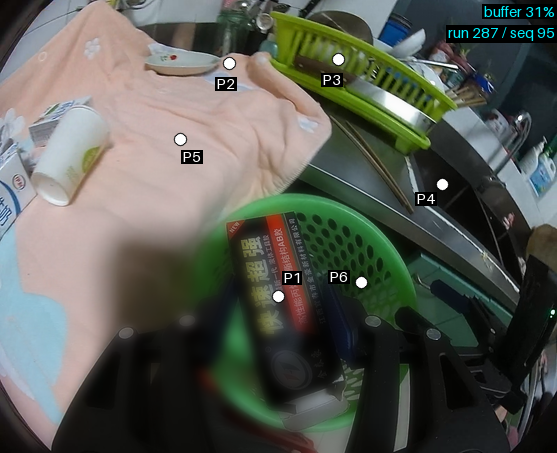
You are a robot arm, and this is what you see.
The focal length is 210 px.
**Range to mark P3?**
31.0 centimetres

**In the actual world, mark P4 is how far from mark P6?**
66.1 centimetres

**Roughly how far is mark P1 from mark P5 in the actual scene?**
20.1 centimetres

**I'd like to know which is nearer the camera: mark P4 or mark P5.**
mark P5

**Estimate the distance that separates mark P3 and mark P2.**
25.6 centimetres

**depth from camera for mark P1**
10.9 centimetres

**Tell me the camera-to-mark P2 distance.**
39.3 centimetres

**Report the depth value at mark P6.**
31.1 centimetres

